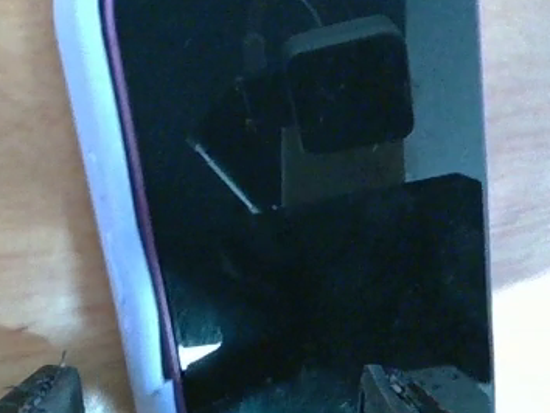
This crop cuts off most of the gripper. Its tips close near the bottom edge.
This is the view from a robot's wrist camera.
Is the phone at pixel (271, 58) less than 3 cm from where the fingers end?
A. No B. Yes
A. No
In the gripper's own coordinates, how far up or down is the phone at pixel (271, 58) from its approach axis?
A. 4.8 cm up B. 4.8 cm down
A. 4.8 cm up
